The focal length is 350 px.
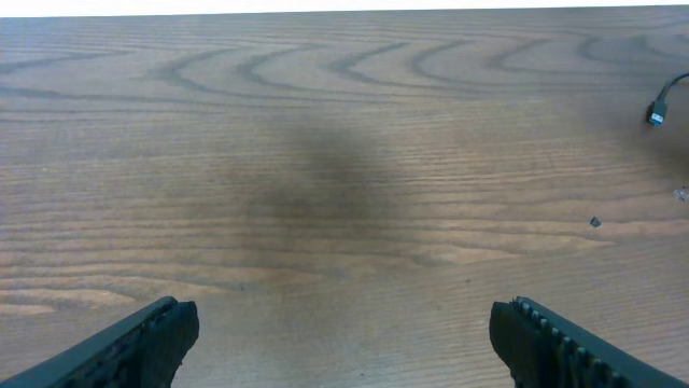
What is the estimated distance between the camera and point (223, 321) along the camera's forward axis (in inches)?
11.28

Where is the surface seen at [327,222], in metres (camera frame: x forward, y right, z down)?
(0.332, -0.019, 0.026)

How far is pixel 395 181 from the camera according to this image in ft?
1.17

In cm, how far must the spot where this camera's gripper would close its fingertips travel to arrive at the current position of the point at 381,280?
22.3

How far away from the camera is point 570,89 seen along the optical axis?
434 mm

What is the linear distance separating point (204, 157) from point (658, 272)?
1.513ft

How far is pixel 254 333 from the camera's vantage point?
11.21 inches

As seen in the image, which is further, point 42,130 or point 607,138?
point 607,138

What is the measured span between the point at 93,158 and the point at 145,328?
0.34 metres

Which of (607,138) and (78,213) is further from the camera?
(607,138)

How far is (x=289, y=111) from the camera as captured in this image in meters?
0.38

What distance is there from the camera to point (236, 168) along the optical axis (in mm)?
348

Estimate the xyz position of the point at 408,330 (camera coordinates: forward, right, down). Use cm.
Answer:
(29.6, 5.2, 11.5)

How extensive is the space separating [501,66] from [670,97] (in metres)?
0.22

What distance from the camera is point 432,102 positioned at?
15.98 inches

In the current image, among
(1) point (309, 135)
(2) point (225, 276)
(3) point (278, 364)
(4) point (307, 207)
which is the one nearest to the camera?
(3) point (278, 364)

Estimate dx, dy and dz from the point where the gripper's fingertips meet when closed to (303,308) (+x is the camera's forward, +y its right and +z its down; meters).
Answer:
(0.201, -0.037, 0.063)

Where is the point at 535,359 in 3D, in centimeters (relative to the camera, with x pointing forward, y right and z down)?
(7.4, 4.0, 3.5)

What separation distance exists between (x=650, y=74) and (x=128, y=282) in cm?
65.1

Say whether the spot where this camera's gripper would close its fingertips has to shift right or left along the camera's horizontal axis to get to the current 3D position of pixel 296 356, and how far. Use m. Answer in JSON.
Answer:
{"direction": "left", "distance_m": 0.040}

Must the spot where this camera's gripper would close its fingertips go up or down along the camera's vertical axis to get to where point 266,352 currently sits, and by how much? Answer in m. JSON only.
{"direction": "down", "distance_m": 0.093}

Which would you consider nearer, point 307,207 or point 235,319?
point 235,319

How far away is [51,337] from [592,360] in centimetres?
35.6

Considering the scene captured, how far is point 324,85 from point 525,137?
237mm

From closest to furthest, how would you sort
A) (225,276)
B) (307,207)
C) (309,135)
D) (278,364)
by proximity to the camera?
(278,364)
(225,276)
(307,207)
(309,135)

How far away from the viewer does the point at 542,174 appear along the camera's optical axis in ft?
1.23

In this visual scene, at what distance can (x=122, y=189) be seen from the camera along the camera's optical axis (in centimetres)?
32.9
